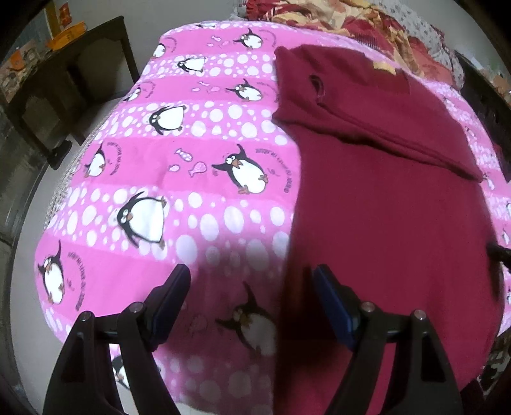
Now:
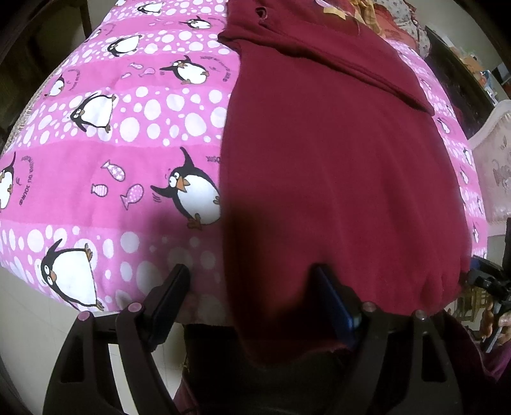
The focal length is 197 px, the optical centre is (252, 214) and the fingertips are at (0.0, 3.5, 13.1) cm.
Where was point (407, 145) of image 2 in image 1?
[455, 234]
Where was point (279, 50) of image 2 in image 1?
[338, 137]
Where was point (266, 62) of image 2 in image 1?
[326, 156]
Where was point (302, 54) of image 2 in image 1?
[360, 141]
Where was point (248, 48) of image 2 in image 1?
[307, 138]
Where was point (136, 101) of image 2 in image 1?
[190, 212]
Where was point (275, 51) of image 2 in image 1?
[334, 140]
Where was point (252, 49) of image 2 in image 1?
[311, 139]
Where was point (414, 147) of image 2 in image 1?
[461, 233]
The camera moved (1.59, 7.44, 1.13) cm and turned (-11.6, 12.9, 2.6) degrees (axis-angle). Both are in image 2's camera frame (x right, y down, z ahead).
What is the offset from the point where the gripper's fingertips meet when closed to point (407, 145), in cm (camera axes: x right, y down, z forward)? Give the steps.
Same point in image 1: (455, 234)
Lens distortion: too large to triangulate
Estimated depth ≈ 19.2 cm
Right of the camera ≈ 21.0 cm
Down from the camera ≈ -9.3 cm
Offset = (right, down, depth) - fingertips = (21.0, -9.3, 19.2) - (0.0, 3.5, 13.1) = (21.0, -12.8, 6.1) cm
If I closed now, would that point be between the fingertips? no
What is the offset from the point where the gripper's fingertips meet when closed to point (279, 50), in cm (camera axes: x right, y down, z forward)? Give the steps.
Same point in image 1: (338, 137)
Lens distortion: too large to triangulate
Estimated depth ≈ 17.5 cm
Right of the camera ≈ 3.3 cm
Down from the camera ≈ -19.9 cm
Offset = (right, down, depth) - fingertips = (3.3, -19.9, 17.5) - (0.0, 3.5, 13.1) = (3.3, -23.4, 4.4) cm
If I closed now, would that point be between the fingertips? no
